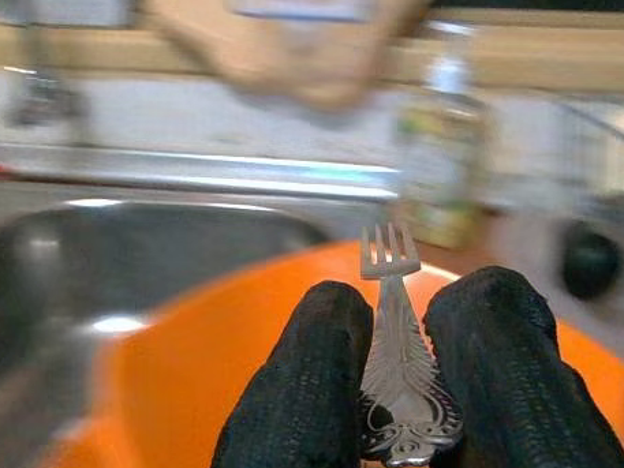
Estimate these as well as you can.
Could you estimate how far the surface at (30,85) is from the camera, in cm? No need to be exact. 59 centimeters
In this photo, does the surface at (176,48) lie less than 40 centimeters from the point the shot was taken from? No
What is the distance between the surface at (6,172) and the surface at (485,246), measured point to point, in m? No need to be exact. 0.54 meters
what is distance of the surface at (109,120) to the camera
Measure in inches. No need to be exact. 25 inches
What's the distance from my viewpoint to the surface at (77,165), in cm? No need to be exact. 64 centimeters
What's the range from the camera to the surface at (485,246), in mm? 469 millimeters
